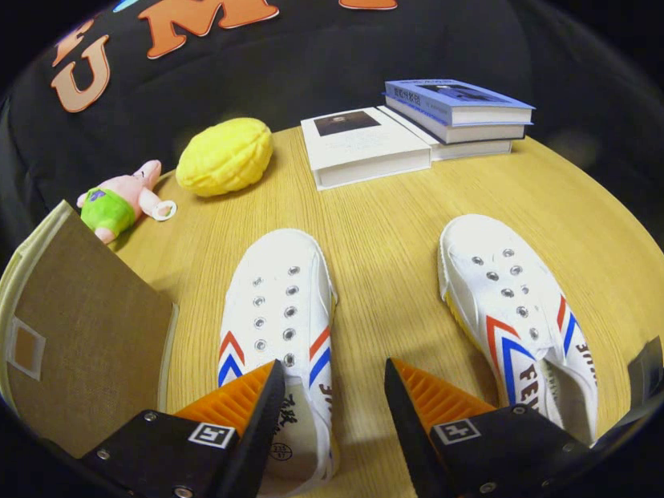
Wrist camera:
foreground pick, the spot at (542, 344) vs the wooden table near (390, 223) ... the spot at (542, 344)
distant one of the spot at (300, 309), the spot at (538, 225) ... the spot at (538, 225)
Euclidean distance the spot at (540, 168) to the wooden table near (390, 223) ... 0.30 metres
